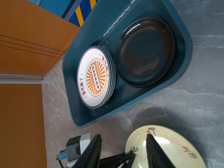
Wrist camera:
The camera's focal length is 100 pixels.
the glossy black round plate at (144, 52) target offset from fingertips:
5.1cm right, 4.4cm up and 17.0cm forward
